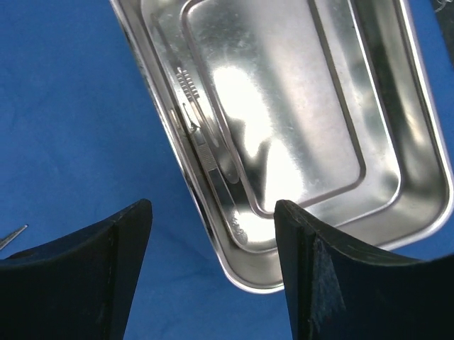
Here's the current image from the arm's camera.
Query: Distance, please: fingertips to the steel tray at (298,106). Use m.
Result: 0.110 m.
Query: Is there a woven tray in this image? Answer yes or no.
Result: No.
